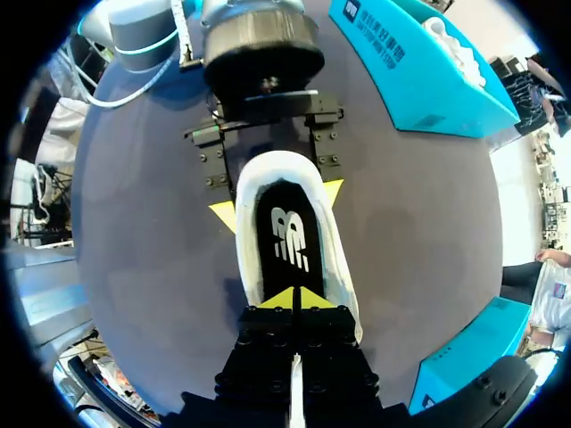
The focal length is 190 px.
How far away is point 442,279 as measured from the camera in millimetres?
226

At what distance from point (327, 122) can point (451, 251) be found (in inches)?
10.93

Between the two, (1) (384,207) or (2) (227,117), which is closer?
(2) (227,117)

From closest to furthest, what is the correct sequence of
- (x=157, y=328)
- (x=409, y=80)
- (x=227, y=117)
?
(x=227, y=117)
(x=409, y=80)
(x=157, y=328)

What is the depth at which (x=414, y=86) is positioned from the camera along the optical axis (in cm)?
15.7

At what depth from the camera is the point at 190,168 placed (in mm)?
198

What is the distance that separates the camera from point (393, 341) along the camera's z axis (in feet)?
0.704

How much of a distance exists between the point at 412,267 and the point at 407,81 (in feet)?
0.831

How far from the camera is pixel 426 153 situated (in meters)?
0.230

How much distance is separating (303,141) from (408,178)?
15.1 cm

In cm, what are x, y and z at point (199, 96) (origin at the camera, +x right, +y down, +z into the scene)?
(-14.2, -17.7, 20.1)

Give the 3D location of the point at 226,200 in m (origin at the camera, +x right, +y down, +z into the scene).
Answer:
(-0.058, -0.015, 0.143)

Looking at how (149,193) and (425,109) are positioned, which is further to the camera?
(149,193)

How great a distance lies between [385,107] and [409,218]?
0.171 m

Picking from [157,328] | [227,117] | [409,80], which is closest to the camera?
[227,117]

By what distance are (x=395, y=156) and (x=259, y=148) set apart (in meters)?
0.181

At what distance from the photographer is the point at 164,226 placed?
0.192 meters

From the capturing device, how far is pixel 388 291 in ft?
0.708

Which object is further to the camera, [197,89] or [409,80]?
[197,89]

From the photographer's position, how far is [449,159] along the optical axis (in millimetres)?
236

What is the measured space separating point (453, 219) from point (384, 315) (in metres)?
0.192

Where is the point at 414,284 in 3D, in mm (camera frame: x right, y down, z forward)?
(167, 94, 220)

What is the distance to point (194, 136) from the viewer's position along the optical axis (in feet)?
0.398
